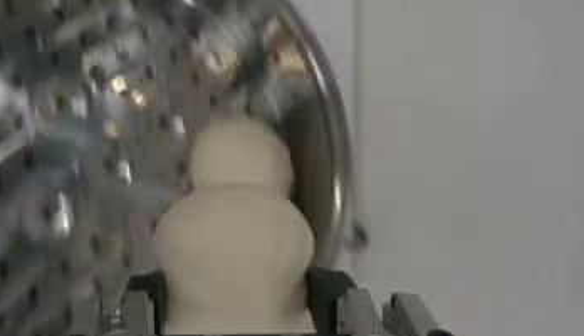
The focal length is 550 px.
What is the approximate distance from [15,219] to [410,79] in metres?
0.518

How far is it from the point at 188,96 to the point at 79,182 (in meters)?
0.102

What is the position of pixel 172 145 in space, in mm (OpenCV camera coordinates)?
(-86, -16, 386)

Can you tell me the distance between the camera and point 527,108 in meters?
0.821

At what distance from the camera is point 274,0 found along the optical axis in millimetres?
380

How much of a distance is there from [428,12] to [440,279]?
34.0cm

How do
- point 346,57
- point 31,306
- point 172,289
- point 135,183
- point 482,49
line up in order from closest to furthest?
1. point 172,289
2. point 31,306
3. point 135,183
4. point 346,57
5. point 482,49

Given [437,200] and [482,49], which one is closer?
[437,200]

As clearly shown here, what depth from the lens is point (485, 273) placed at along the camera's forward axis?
733 millimetres

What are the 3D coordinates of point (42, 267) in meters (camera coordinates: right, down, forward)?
(-0.157, 0.063, 0.332)

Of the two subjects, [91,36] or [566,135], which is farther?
[566,135]

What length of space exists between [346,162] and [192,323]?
195 millimetres

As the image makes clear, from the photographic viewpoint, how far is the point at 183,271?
0.229 m

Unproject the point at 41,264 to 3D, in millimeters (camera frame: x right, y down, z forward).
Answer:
(-159, 61, 332)

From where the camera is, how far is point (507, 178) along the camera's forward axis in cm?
78.0

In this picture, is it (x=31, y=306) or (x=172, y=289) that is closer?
(x=172, y=289)

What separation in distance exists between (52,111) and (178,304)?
191 mm

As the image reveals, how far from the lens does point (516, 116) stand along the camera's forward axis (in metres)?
0.808

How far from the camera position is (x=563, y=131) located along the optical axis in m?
0.847

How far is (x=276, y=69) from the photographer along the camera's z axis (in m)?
0.404

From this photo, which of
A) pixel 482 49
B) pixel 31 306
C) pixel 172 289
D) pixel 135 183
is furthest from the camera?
pixel 482 49

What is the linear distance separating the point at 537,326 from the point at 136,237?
594mm

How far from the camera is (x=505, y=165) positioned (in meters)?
0.783
